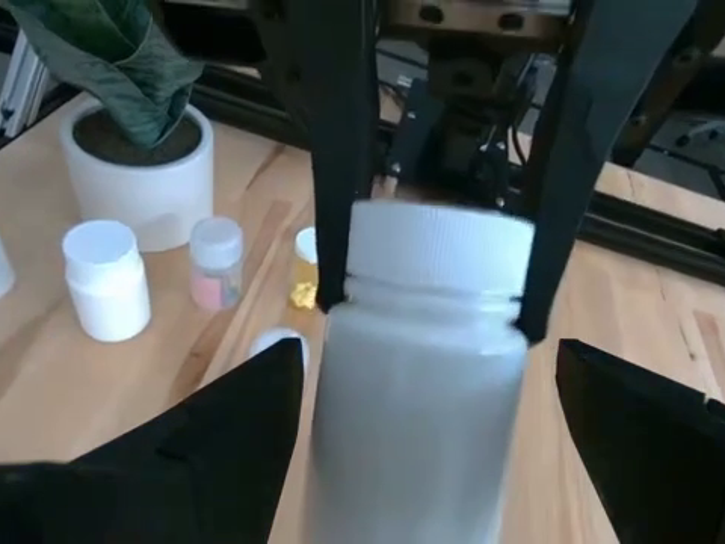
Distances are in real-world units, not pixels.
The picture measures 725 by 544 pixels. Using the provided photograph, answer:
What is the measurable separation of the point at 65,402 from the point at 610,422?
0.295 meters

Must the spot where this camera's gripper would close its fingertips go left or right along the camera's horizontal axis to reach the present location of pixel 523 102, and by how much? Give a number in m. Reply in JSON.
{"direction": "right", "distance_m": 0.118}

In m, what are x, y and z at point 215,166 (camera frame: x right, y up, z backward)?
(-0.131, 0.094, -0.447)

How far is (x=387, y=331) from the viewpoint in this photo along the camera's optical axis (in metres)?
0.084

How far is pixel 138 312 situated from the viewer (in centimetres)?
31.0

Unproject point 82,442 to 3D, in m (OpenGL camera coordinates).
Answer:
(-0.151, -0.092, -0.271)

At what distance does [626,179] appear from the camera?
0.596 metres

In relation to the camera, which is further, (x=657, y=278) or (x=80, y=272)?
(x=657, y=278)

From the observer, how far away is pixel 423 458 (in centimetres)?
8.5

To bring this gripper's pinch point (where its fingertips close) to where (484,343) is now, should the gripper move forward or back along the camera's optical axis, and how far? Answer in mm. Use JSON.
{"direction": "back", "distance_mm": 26}

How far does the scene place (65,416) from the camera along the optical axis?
27.9cm

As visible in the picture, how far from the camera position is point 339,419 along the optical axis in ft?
0.301

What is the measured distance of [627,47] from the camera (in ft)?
0.321

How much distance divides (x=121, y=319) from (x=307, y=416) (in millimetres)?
127

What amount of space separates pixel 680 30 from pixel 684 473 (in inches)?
3.38

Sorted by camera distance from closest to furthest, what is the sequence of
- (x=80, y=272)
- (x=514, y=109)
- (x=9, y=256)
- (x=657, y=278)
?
(x=80, y=272)
(x=9, y=256)
(x=514, y=109)
(x=657, y=278)

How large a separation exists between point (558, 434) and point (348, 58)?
1.026 feet

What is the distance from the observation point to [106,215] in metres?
0.343

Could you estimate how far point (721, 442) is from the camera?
0.059 meters

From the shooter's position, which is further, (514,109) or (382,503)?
(514,109)

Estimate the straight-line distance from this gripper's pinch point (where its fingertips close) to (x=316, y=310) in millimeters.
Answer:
260

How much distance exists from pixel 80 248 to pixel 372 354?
242mm

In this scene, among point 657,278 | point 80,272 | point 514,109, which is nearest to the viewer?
point 80,272

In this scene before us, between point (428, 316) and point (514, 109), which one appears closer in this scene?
point (428, 316)

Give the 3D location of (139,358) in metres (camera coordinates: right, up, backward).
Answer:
(-0.137, -0.054, -0.310)

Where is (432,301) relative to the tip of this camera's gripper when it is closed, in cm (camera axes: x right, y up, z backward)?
(-0.5, 1.3, 2.4)
